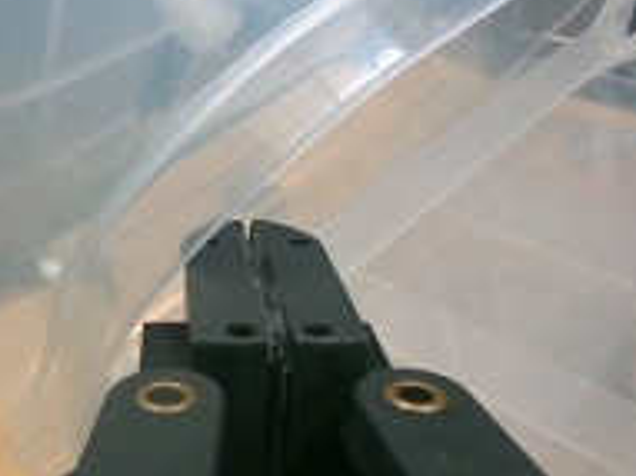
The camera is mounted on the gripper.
nearer of pixel (264, 274) and pixel (387, 464)	pixel (387, 464)
nearer of pixel (347, 364) and pixel (604, 464)	pixel (347, 364)
nearer of pixel (221, 427) and pixel (234, 291)	pixel (221, 427)
pixel (214, 334) depth from viewpoint	9 centimetres
true distance pixel (234, 291) to pixel (347, 364)	2 centimetres
